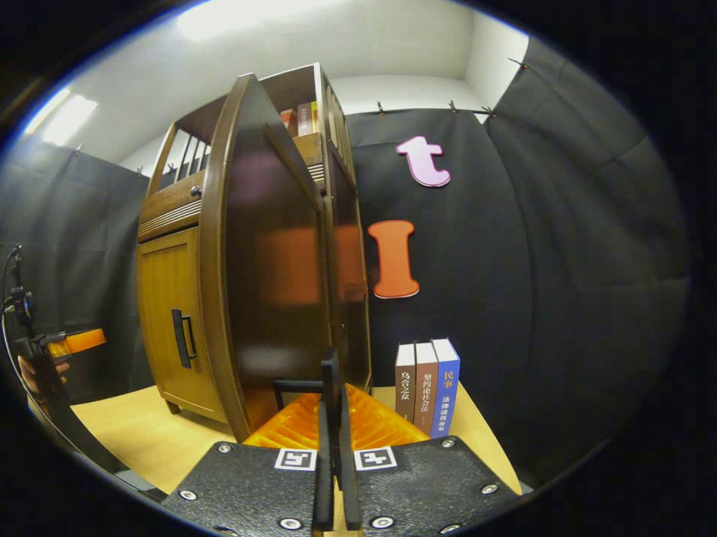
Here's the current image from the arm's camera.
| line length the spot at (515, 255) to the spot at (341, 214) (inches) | 25 |
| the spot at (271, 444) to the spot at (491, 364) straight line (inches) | 33 |
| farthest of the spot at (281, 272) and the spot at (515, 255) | spot at (515, 255) |
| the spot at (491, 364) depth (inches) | 27 |
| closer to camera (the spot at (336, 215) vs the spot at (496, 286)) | spot at (336, 215) |
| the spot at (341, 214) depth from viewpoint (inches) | 15 |
